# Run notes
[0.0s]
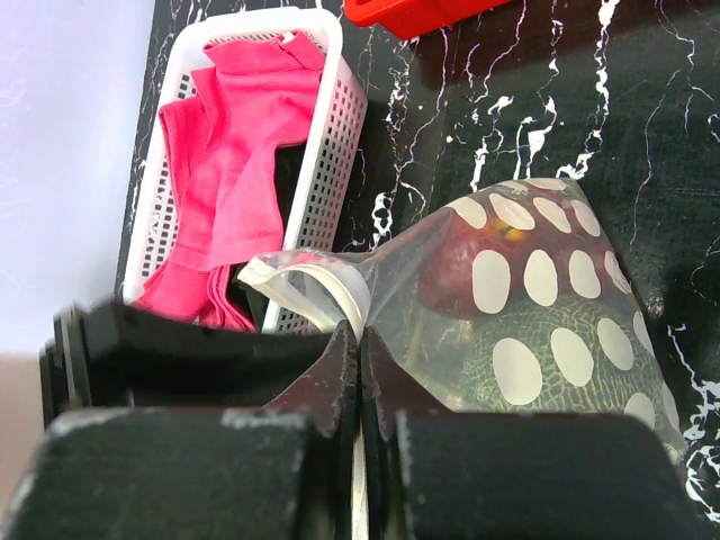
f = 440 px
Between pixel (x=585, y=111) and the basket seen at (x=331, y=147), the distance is 8 inches.
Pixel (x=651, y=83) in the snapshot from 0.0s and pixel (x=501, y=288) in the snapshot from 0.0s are 9 inches apart.
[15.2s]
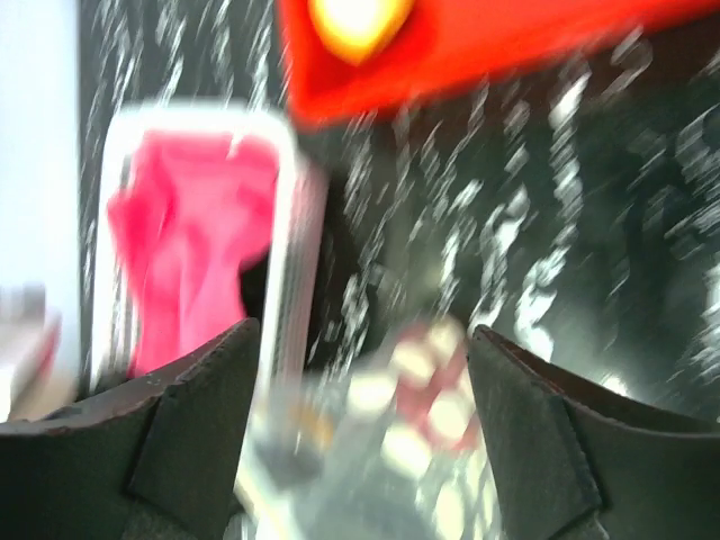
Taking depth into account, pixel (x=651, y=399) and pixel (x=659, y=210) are 5 inches apart.
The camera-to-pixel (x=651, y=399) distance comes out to 12 inches.
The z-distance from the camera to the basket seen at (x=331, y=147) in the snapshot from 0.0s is 16 inches.
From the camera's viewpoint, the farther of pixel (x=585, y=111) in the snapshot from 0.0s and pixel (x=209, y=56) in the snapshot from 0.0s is pixel (x=209, y=56) in the snapshot from 0.0s.
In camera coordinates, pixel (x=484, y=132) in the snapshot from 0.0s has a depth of 15 inches.
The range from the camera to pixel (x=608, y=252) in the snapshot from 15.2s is 13 inches.
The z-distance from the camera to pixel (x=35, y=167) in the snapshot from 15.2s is 28 inches.
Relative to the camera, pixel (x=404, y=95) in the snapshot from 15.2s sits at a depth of 14 inches.
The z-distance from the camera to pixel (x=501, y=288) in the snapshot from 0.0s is 8 inches.
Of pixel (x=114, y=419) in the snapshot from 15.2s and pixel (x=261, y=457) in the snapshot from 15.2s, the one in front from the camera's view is pixel (x=114, y=419) in the snapshot from 15.2s.
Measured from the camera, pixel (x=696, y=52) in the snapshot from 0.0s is 12 inches away.
